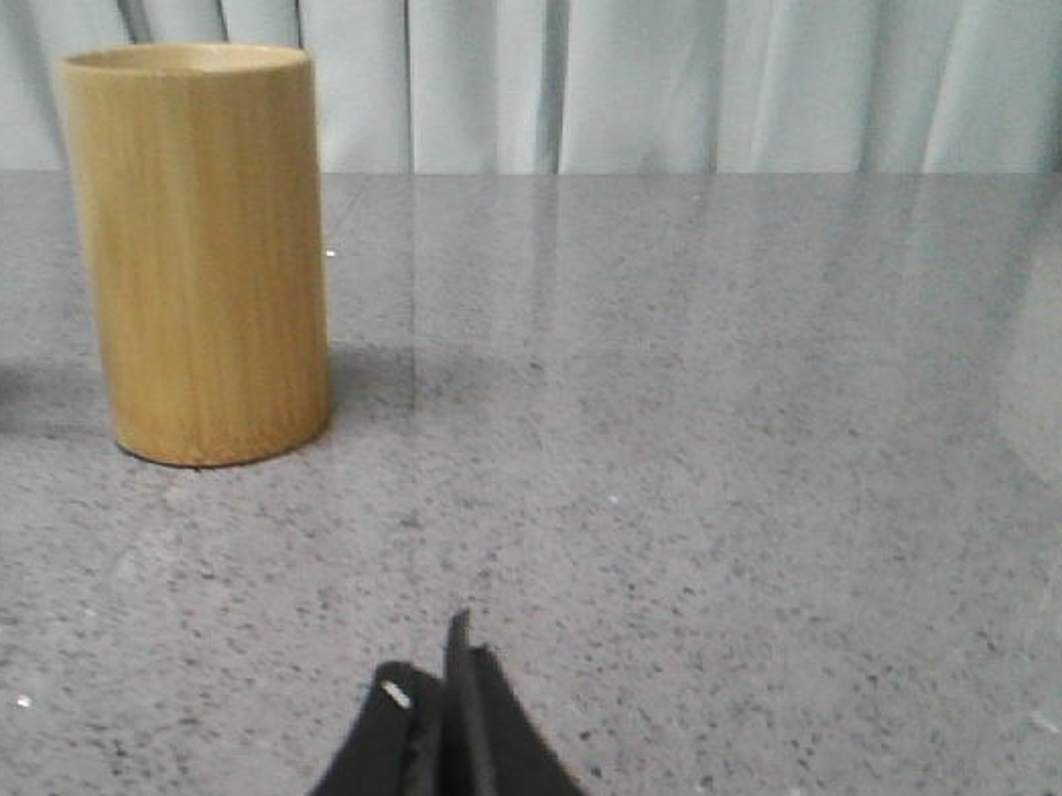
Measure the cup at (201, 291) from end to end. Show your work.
Actual size: about 14.7 cm
Opposite edges: (185, 46), (213, 464)
Size in pixels = sqrt((213 - 185)^2 + (464 - 46)^2) = 419 px
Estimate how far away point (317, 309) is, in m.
0.352
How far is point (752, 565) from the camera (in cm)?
29.0
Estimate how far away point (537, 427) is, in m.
0.372
